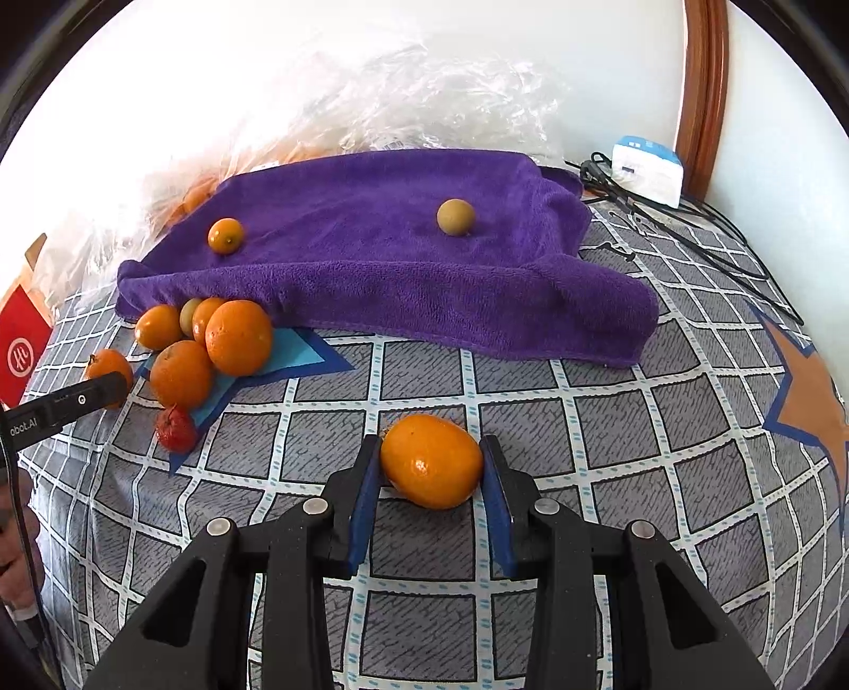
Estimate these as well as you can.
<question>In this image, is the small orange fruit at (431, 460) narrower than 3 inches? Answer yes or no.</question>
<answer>Yes.</answer>
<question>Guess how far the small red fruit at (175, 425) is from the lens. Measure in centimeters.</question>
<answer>Approx. 11.8 centimeters.</answer>
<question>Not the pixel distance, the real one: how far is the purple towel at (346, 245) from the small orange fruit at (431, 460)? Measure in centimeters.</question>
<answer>Approx. 17.4 centimeters.</answer>
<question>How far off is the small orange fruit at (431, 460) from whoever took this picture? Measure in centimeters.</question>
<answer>Approx. 10.1 centimeters.</answer>
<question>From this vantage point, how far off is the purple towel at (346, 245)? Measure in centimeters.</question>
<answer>Approx. 21.8 centimeters.</answer>
